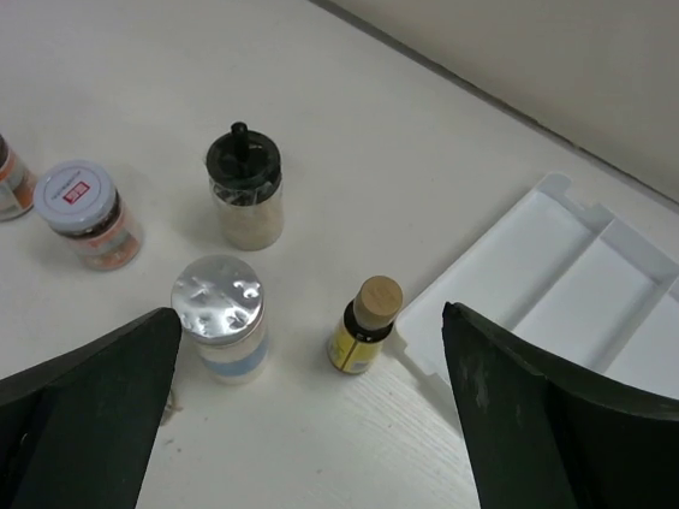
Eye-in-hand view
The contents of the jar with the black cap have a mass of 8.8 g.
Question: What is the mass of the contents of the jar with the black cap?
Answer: The contents have a mass of 8.8 g.

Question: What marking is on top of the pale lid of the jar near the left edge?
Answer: The lid has a small red rectangular mark on it.

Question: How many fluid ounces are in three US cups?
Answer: 24 US fluid ounces

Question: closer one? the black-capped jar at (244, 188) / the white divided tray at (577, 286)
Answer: The black-capped jar

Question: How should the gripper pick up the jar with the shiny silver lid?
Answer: Grip its sides gently and keep it upright.

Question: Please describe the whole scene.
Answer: Several small jars and a little bottle stand on a pale surface, with a white tray on the right. Two dark gripper fingers reach in from the bottom corners of the view.

